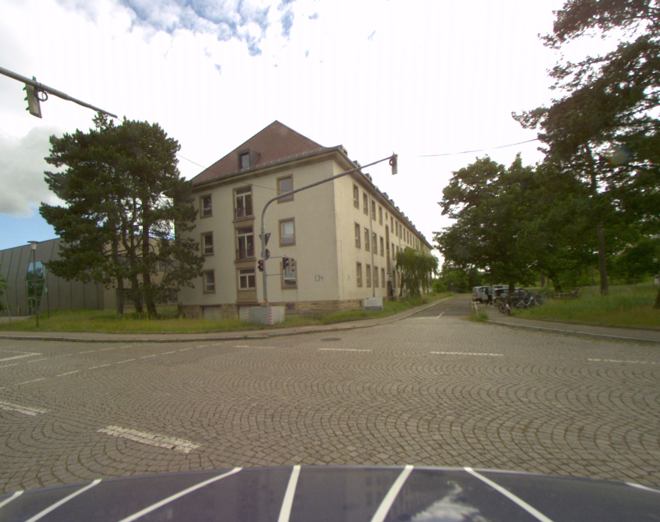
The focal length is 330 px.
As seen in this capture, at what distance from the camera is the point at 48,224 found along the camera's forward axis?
24691mm

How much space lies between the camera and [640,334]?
1116cm

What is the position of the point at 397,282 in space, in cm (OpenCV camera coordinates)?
(850, 294, 4465)

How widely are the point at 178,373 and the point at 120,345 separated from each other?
7994 mm

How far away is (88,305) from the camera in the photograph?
36.5m

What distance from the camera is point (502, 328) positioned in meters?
14.7

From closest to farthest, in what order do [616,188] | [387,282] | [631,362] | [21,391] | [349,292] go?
1. [21,391]
2. [631,362]
3. [616,188]
4. [349,292]
5. [387,282]

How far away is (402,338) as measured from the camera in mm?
11887

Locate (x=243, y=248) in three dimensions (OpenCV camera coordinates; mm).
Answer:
(-8037, -1063, 30284)

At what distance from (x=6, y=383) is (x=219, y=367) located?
15.2ft

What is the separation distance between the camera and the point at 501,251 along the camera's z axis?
2852cm

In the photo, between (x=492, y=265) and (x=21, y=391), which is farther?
(x=492, y=265)

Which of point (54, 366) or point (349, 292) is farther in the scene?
point (349, 292)

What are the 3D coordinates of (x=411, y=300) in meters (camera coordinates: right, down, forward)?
(8.61, 4.43, 36.75)

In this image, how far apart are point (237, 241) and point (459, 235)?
19325 mm

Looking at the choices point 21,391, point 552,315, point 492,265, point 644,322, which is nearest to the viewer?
point 21,391

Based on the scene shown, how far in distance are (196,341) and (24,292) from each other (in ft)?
156

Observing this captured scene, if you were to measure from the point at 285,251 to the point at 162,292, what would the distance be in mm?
10091

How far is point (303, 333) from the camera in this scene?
14613mm

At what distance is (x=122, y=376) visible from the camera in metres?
6.81

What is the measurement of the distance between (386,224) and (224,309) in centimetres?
2156

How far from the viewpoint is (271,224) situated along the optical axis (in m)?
27.6

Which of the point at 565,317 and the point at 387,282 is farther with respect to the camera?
the point at 387,282
